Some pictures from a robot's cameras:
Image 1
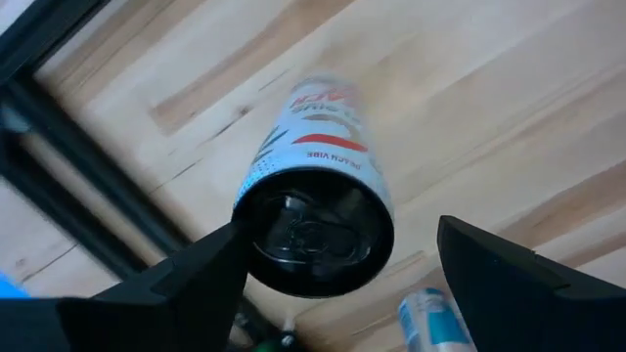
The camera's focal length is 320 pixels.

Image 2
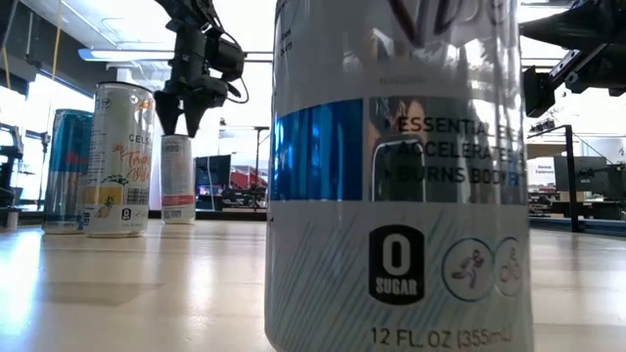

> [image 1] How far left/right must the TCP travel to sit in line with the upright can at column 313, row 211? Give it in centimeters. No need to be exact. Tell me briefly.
1 cm to the left, roughly.
